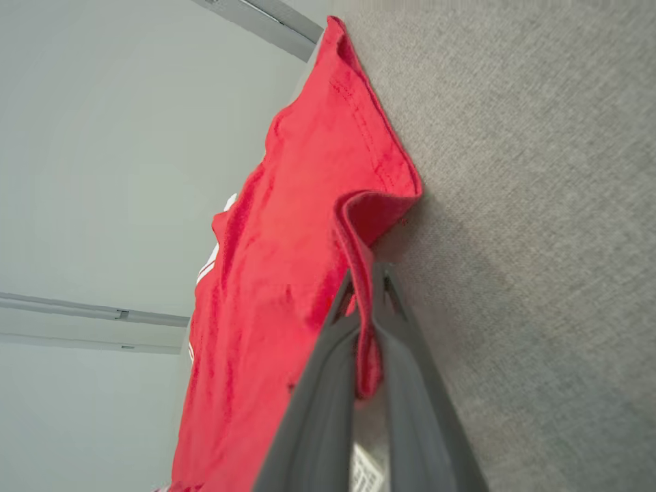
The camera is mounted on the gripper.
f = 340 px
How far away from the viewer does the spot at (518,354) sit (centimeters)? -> 10.1 centimeters
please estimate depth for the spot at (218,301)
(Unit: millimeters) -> 362 millimeters
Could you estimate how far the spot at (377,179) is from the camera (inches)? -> 6.5 inches
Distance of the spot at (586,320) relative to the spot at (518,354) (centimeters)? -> 2.3 centimeters
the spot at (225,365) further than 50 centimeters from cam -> no
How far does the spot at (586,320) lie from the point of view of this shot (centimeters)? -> 8.7 centimeters
